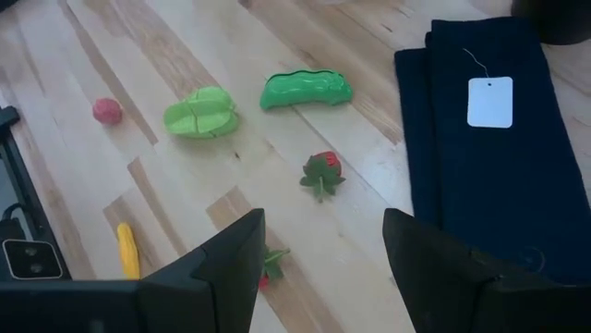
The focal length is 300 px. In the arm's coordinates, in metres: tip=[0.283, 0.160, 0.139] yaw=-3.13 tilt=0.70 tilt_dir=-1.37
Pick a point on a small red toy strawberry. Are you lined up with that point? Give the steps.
Small red toy strawberry: pixel (323, 169)
Going straight down, the gripper lands at: (339, 249)
Offset right in the image ≈ -0.009 m
Offset up in the image ≈ 0.064 m
Image right, in the arm's axes = (cos(yaw), sin(yaw)) = (cos(-3.13), sin(-3.13)) = (-1.000, -0.012)
Image up, in the arm's axes = (-sin(yaw), cos(yaw)) = (0.012, -1.000)
Move = offset right * image right + offset up * image up = -0.009 * (-1.000, -0.012) + 0.064 * (0.012, -1.000) = (0.010, -0.064) m
Goal = tip + move = (0.283, 0.160) + (0.010, -0.064) = (0.293, 0.096) m
Length of the move = sqrt(0.010^2 + (-0.064)^2) = 0.065 m
Lined up (within 0.02 m)? 0.065 >= 0.02, so no
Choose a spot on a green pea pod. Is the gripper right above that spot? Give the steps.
Green pea pod: pixel (298, 87)
Going straight down, the gripper lands at: (339, 249)
Offset right in the image ≈ -0.031 m
Offset up in the image ≈ 0.151 m
Image right, in the arm's axes = (cos(yaw), sin(yaw)) = (cos(-3.13), sin(-3.13)) = (-1.000, -0.012)
Image up, in the arm's axes = (-sin(yaw), cos(yaw)) = (0.012, -1.000)
Move = offset right * image right + offset up * image up = -0.031 * (-1.000, -0.012) + 0.151 * (0.012, -1.000) = (0.033, -0.151) m
Goal = tip + move = (0.283, 0.160) + (0.033, -0.151) = (0.316, 0.009) m
Length of the move = sqrt(0.033^2 + (-0.151)^2) = 0.155 m
Lined up (within 0.02 m)? 0.155 >= 0.02, so no
